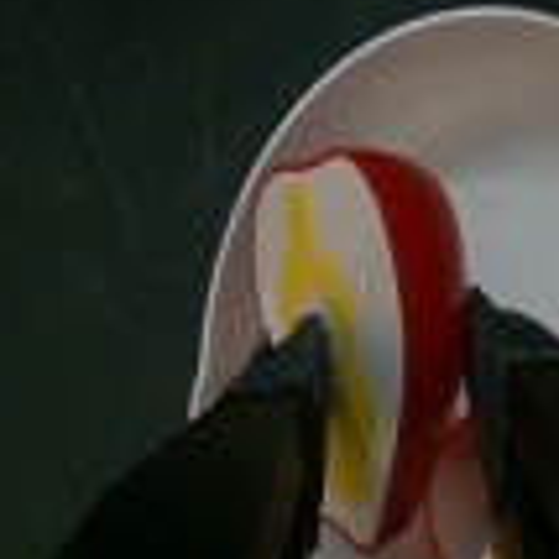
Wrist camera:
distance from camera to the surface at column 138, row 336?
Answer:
8.4 inches.
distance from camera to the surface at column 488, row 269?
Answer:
7.4 inches.
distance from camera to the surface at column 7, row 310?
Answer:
8.9 inches.
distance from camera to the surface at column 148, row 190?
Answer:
8.7 inches.
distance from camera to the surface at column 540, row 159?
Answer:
7.4 inches.
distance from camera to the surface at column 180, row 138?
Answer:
8.8 inches.
